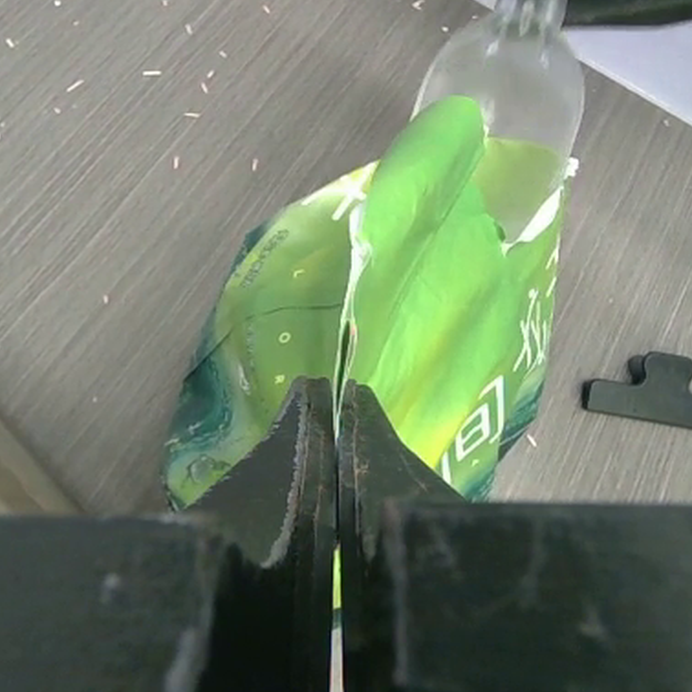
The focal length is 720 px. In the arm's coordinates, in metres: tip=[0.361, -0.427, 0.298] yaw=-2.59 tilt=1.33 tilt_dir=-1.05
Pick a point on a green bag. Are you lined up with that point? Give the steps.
Green bag: at (387, 282)
Going straight down, the gripper lands at: (276, 556)
Gap right in the image ≈ 0.014 m
Gap up in the image ≈ 0.032 m
Image right, in the arm's axes = (cos(yaw), sin(yaw)) = (cos(-2.59), sin(-2.59)) = (-0.852, -0.524)
Image up, in the arm's axes = (-sin(yaw), cos(yaw)) = (0.524, -0.852)
Move = gap right * image right + gap up * image up = 0.014 * (-0.852, -0.524) + 0.032 * (0.524, -0.852) = (0.005, -0.035) m
New position = tip + move = (0.361, -0.427) + (0.005, -0.035) = (0.366, -0.462) m
Length of the move = sqrt(0.005^2 + (-0.035)^2) = 0.035 m
Lined up (within 0.02 m)? 0.035 >= 0.02, so no
